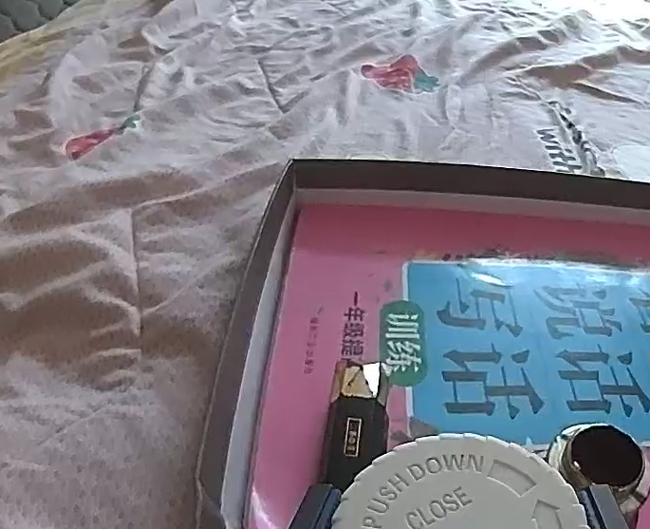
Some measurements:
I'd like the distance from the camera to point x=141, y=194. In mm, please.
344 mm, roughly.

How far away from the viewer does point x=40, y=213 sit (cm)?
It's 31.6 cm away.

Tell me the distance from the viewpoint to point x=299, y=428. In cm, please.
I'd say 21.6 cm.

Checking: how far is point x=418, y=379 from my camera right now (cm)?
23.4 cm from the camera.

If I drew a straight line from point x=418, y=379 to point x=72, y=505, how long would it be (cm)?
They're about 14.6 cm apart.

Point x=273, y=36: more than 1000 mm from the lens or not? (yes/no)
No

